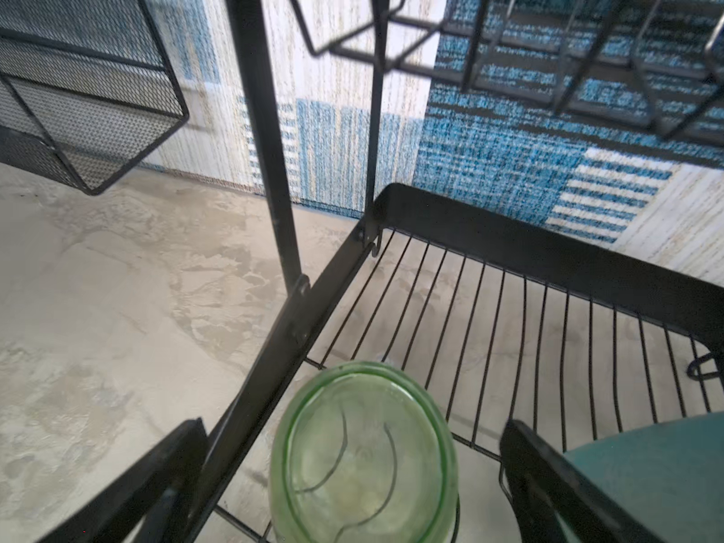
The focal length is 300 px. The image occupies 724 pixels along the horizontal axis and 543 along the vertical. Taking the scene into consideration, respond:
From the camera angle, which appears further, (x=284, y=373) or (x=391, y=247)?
(x=391, y=247)

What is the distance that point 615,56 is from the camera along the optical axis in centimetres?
22.6

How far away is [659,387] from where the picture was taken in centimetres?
24.1

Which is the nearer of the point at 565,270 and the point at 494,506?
the point at 494,506

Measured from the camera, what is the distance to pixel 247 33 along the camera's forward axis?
0.078 meters

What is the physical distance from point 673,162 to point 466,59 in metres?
0.191

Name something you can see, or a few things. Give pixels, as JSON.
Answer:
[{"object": "tall teal cup", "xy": [685, 470]}]

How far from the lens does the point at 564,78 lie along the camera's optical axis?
0.239m

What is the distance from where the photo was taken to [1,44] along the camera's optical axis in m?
0.332

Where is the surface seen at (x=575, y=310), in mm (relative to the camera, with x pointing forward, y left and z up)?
(281, -191, -33)

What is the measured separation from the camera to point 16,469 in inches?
7.38

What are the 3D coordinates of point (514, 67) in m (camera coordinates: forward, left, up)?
(0.247, -0.121, 0.152)

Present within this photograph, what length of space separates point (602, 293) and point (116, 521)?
324 millimetres

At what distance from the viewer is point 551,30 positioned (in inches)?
8.88

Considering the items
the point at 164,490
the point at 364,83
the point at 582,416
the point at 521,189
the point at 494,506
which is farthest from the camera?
the point at 521,189

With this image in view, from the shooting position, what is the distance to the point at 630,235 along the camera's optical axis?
1.013 feet

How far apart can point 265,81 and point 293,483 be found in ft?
0.388

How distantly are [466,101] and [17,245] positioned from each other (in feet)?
1.516
